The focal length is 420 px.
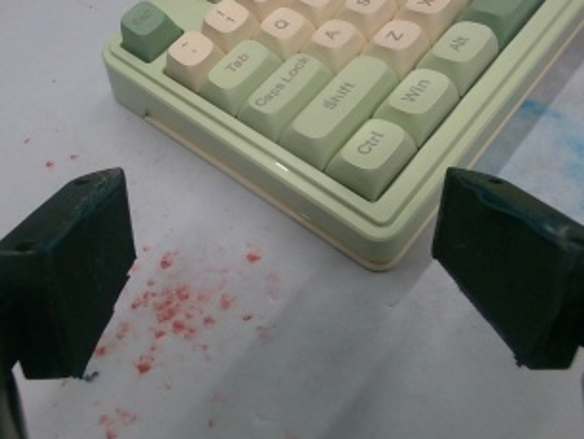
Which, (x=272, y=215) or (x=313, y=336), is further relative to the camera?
(x=272, y=215)

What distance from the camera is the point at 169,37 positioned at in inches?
6.23

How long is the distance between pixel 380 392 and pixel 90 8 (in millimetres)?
251

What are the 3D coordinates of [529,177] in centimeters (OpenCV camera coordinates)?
(7.7, -1.4, 14.1)

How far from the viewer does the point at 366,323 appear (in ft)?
0.418

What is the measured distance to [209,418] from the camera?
0.121 metres

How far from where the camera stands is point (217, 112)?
14.2 cm

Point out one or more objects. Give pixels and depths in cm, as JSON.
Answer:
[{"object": "Ctrl key", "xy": [370, 154], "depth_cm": 12.1}]

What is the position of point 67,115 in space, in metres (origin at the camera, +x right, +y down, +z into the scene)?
(-0.109, -0.050, 0.194)

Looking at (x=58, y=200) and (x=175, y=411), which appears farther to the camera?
(x=175, y=411)

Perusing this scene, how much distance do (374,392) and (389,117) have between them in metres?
0.080

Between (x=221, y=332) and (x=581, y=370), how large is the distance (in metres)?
0.100

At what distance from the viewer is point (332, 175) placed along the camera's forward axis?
0.127m

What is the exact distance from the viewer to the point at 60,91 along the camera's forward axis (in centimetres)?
20.4

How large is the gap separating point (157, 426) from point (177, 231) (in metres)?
0.066

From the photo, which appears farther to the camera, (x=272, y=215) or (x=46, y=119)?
(x=46, y=119)

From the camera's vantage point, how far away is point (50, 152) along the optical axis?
0.184 metres

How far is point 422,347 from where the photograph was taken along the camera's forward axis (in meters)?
0.122
